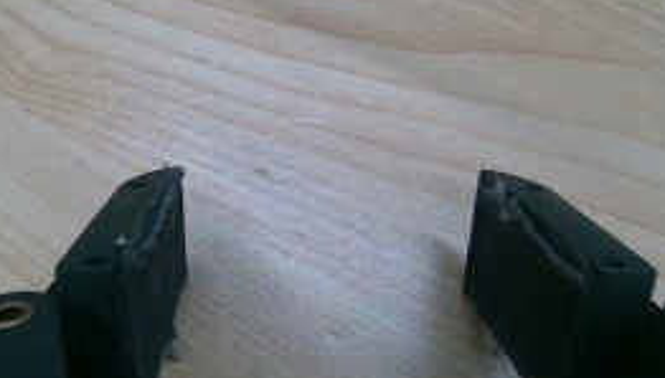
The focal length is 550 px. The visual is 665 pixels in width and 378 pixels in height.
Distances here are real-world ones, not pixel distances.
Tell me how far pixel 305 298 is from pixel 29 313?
0.178 feet

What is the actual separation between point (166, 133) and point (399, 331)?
6.6 cm

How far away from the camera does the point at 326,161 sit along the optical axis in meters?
0.121

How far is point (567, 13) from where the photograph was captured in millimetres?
150

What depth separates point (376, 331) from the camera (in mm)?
104

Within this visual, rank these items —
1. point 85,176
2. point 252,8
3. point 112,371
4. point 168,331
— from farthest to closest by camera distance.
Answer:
point 252,8
point 85,176
point 168,331
point 112,371

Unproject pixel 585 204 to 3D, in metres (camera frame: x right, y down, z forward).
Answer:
(0.053, 0.003, 0.121)

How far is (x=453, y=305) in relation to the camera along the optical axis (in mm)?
107

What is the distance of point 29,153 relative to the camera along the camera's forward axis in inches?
4.57

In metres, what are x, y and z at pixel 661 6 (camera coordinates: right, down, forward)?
(0.087, -0.048, 0.154)

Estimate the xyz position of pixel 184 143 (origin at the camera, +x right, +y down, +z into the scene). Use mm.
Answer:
(-33, -10, 121)

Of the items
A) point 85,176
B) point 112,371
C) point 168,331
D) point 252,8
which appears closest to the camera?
point 112,371

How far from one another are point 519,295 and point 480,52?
7.8 centimetres

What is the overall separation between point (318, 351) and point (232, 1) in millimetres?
93

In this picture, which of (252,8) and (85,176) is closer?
(85,176)

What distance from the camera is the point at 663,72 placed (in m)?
0.142

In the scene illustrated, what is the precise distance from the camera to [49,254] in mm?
105

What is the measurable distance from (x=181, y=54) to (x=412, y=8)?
61 mm

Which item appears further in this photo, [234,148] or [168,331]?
[234,148]

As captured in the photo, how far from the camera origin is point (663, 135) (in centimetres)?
13.2

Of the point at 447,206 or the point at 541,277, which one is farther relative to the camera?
the point at 447,206

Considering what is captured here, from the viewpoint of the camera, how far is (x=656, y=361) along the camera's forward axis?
2.63 inches

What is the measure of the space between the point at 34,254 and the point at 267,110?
59mm
